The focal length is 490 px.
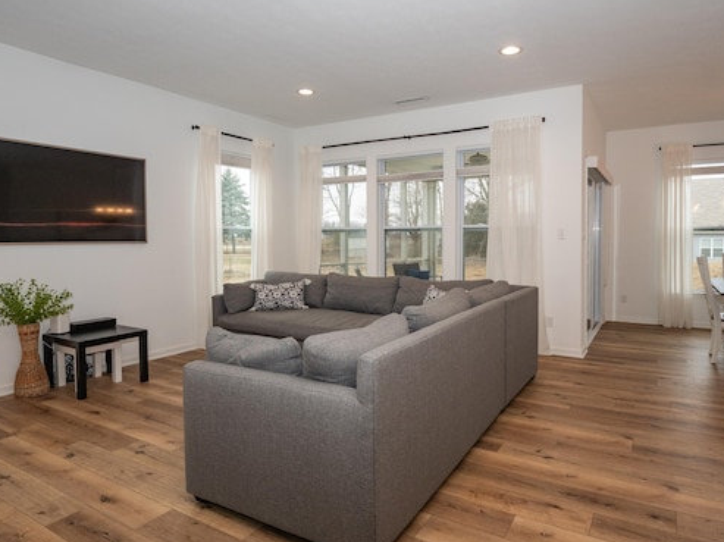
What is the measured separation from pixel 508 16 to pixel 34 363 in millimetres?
4413

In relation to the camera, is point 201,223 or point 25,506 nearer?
point 25,506

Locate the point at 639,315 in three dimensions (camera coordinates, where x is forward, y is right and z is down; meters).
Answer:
(7.00, 4.00, 0.64)

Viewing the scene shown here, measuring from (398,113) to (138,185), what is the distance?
10.2 ft

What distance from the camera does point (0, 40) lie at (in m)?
3.85

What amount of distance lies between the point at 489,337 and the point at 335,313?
2164mm

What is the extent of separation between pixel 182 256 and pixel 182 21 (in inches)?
99.0

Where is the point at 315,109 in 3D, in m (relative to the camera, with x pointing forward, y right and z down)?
(5.88, -0.55, -1.90)

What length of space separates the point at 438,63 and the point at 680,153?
4175mm

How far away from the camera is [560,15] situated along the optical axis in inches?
134

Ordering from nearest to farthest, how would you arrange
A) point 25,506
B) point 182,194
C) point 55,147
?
point 25,506
point 55,147
point 182,194

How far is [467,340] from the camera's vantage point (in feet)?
8.55

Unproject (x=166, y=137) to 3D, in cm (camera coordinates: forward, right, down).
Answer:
(516, -201, -137)

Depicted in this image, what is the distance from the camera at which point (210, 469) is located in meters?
2.15

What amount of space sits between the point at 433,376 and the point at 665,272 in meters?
5.84

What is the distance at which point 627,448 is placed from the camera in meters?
2.83

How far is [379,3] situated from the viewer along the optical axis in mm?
3233

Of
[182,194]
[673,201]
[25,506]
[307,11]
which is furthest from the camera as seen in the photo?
[673,201]

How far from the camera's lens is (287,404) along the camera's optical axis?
1.89 m

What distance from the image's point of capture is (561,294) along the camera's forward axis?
5.16 m

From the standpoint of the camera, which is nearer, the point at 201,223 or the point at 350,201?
the point at 201,223

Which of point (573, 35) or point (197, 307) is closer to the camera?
point (573, 35)

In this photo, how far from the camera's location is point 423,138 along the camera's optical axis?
594 cm
